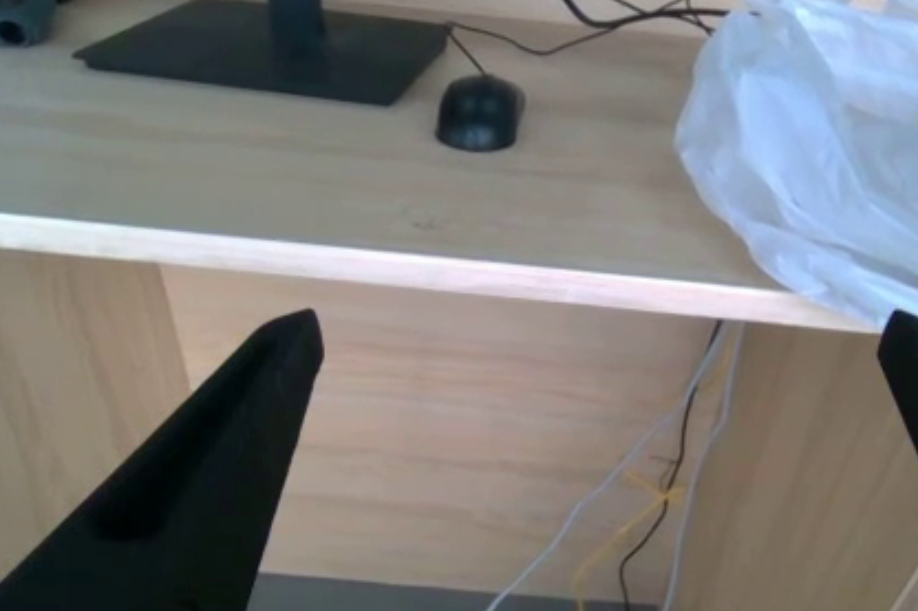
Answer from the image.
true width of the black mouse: 4.8 cm.
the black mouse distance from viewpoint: 41.9 cm.
